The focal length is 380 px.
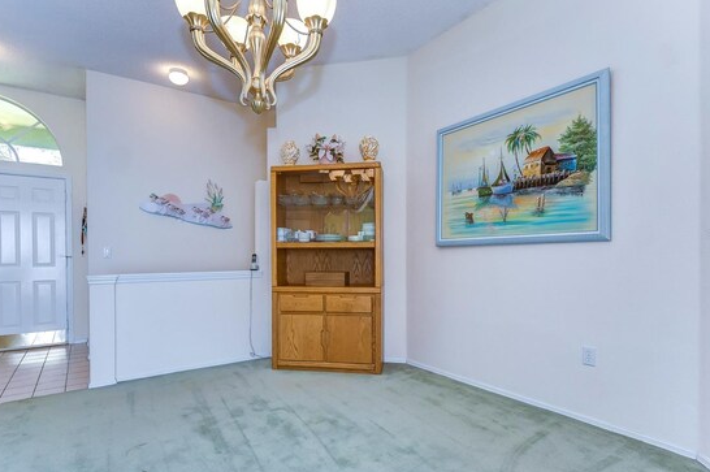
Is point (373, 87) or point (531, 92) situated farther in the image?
point (373, 87)

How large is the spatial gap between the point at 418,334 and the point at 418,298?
33 cm

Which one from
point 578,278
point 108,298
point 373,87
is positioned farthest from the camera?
point 373,87

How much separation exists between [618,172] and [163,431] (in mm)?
2985

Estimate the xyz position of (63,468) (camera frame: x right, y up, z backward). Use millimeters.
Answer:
(-1421, -1131, -1781)

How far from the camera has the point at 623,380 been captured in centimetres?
216

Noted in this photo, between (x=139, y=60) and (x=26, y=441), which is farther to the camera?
(x=139, y=60)

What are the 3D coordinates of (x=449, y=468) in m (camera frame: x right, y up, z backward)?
(0.44, -1.11, -1.83)

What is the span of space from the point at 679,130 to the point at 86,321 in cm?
567

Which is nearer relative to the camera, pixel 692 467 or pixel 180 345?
pixel 692 467

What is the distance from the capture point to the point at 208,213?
4.18 meters

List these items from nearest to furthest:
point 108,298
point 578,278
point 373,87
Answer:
point 578,278 → point 108,298 → point 373,87

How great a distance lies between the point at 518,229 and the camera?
2.62 m

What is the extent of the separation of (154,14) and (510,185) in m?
2.84

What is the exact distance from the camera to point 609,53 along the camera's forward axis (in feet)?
7.29

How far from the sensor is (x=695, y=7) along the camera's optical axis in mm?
1936

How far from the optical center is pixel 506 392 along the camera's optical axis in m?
2.72

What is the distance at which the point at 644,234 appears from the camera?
2089 millimetres

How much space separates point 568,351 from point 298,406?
5.73 ft

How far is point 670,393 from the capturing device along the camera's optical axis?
202 centimetres

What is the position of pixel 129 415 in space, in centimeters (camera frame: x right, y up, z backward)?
(-146, -116, -238)

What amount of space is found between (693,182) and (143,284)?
3.77 m

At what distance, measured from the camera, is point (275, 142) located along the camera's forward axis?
3.70 m
